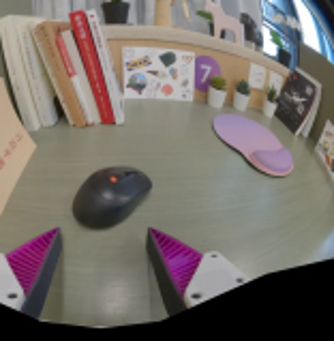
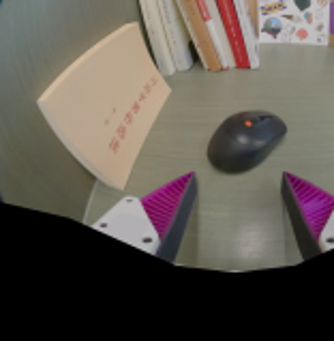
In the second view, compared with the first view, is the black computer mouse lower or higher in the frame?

higher

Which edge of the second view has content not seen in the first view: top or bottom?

bottom

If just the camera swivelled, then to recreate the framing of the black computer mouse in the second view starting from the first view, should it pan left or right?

left

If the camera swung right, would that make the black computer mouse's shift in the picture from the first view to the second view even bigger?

no

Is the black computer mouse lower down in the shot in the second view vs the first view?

no

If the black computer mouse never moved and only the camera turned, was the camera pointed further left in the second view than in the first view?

yes

